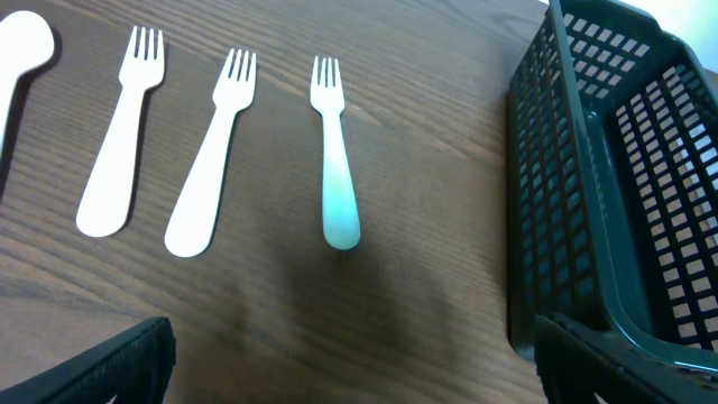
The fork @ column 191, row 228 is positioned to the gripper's left.
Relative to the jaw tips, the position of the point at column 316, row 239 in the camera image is higher.
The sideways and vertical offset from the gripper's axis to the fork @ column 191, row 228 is 0.092m to the left and 0.028m down.
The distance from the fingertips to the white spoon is 0.295m.
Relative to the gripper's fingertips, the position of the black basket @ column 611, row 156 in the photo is higher.
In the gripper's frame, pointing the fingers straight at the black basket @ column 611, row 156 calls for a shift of 0.223m to the right and 0.032m down.
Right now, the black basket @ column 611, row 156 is 0.326m from the gripper tips.
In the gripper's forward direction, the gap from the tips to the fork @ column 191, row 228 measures 0.101m.
